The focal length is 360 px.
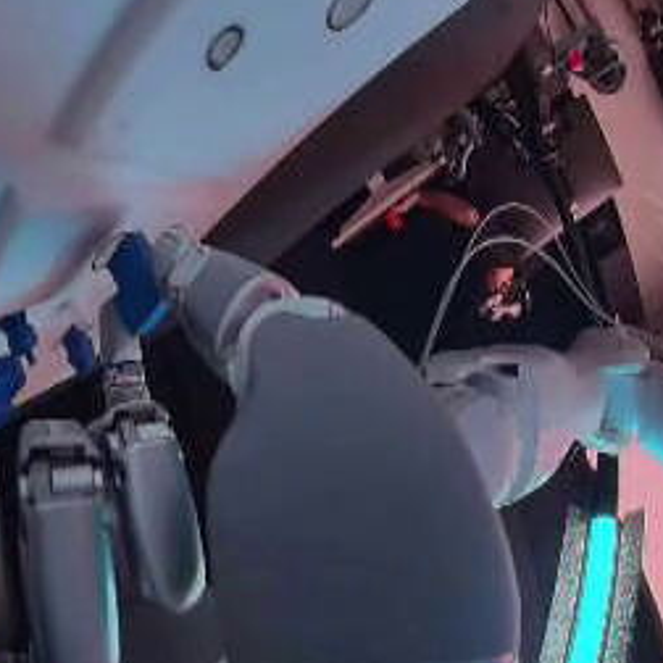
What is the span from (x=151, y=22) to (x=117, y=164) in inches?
1.67

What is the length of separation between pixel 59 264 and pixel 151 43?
0.258 ft

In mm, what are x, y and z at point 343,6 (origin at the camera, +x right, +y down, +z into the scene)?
(10, -85, 104)

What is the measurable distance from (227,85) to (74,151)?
5.0cm

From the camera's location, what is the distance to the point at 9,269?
8.0cm

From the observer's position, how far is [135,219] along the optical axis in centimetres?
12.6

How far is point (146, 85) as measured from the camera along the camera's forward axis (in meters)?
0.074

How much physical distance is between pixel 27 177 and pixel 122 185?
3.8 cm

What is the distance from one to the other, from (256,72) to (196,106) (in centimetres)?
2.3

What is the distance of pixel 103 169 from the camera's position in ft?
0.290

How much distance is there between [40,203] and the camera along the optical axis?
0.075 m

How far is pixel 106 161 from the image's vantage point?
0.284ft

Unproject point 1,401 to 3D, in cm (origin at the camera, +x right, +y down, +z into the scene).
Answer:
(-16.4, 2.5, 12.4)

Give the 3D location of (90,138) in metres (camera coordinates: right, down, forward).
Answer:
(-0.059, -0.044, 0.074)

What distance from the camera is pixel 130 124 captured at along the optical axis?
0.081 m

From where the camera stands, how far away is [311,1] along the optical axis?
0.300 feet

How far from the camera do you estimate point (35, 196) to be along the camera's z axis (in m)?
0.071

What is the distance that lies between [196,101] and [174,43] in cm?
2.6
